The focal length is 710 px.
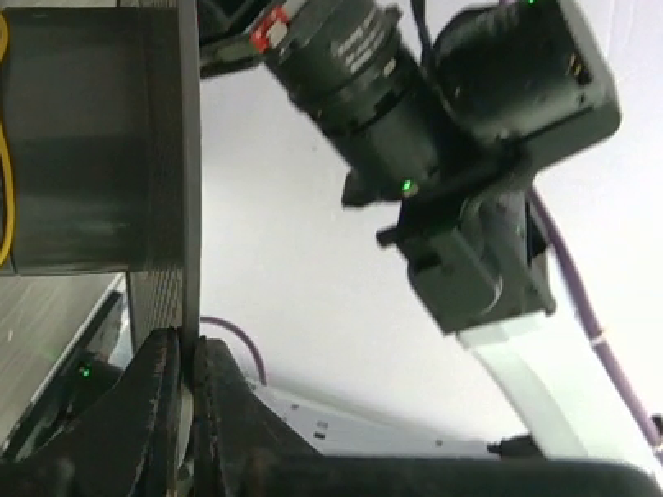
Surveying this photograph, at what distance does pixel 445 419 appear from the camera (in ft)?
3.070

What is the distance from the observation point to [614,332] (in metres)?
0.832

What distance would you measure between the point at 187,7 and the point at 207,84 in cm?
61.4

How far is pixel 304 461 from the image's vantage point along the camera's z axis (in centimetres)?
3.3

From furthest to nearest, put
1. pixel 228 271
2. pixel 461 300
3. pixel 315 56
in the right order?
pixel 228 271, pixel 461 300, pixel 315 56

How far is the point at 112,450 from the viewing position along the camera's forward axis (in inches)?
2.96

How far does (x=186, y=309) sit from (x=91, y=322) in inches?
19.42

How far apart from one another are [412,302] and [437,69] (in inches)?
21.17

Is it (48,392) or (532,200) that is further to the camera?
(48,392)

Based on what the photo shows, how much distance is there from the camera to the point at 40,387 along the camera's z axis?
514mm

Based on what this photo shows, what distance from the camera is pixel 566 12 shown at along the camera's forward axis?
0.308 m

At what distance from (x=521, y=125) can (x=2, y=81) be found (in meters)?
0.230

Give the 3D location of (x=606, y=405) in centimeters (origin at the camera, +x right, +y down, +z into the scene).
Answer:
(15.1, 8.9, 43.4)

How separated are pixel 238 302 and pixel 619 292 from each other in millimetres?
421

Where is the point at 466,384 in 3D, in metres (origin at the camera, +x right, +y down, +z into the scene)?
(0.158, 0.165, 0.903)

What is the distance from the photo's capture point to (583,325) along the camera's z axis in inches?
17.04

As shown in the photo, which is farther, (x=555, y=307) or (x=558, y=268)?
(x=558, y=268)

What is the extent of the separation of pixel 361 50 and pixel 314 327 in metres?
0.611

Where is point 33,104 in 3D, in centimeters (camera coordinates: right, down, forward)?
(-8.0, -3.9, 18.0)

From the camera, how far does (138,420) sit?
8.5 cm

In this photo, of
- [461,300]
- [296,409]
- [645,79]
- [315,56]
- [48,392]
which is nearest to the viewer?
[315,56]

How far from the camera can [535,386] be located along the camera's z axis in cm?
42.5

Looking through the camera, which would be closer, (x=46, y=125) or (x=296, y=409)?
(x=46, y=125)
